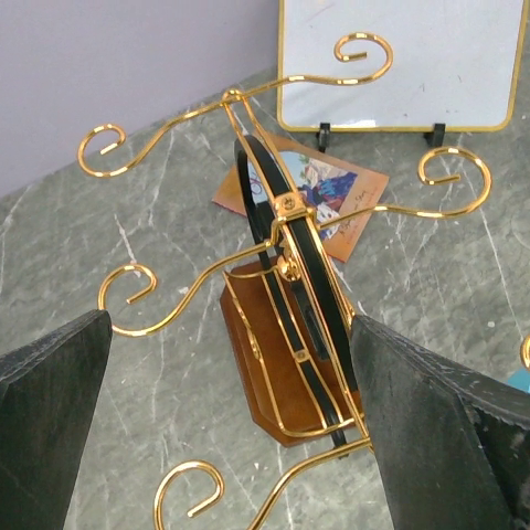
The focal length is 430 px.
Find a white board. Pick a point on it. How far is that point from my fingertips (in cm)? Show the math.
Where the fingertips would meet: pixel (236, 322), depth ≈ 14.9 cm
White board: pixel (453, 74), depth ≈ 54.5 cm
Ahead = object depth - fingertip depth = 54.5 - 14.9 = 39.6 cm
Right of the fingertips ≈ 27.9 cm
Down from the fingertips ≈ -26.5 cm
Distance = √(ahead² + right² + down²) = √(39.6² + 27.9² + (-26.5)²) = 55.2 cm
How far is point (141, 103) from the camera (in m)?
0.62
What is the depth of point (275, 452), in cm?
46.9
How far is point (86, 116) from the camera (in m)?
0.60
